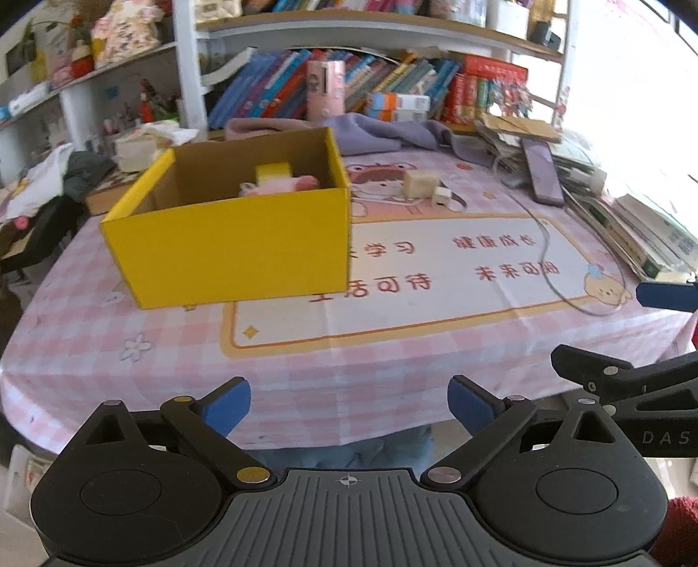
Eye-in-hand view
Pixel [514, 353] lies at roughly 12.0 in from the camera.
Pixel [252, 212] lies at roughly 10.0 in from the camera.
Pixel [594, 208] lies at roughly 18.8 in from the camera.
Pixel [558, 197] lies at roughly 20.2 in from the camera.
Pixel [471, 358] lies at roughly 11.6 in from the camera.
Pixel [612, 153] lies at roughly 33.3 in from the camera.
